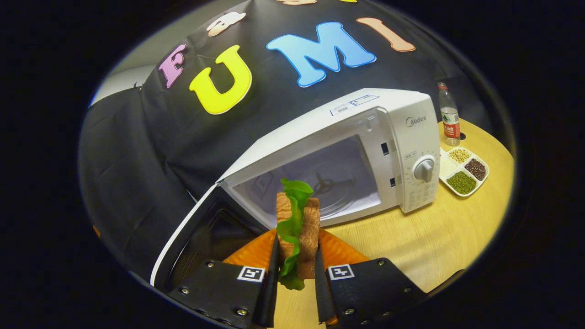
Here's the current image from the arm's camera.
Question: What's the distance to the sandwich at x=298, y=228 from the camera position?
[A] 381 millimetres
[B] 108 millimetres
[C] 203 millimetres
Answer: [B]

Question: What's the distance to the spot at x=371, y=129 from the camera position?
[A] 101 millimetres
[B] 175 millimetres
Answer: [B]

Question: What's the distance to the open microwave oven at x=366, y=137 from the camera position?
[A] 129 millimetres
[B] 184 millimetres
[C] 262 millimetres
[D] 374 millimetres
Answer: [B]

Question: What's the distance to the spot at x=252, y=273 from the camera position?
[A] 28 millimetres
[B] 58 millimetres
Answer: [B]

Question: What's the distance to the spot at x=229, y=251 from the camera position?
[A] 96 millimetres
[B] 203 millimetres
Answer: [B]

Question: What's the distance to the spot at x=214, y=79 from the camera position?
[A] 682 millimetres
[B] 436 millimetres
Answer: [B]

